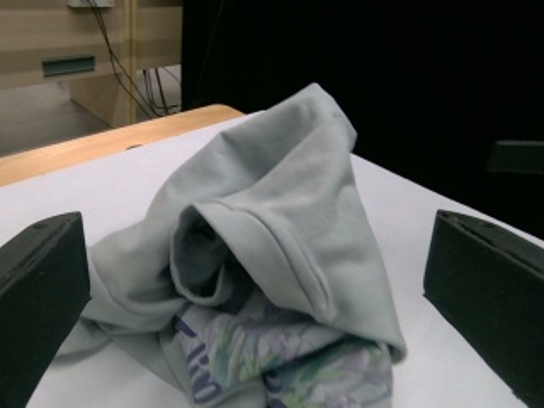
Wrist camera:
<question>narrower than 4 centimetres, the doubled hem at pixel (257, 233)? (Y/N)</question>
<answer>Y</answer>
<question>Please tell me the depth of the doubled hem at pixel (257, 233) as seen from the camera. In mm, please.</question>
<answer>around 166 millimetres</answer>
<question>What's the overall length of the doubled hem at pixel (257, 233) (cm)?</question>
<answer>around 6.8 centimetres</answer>
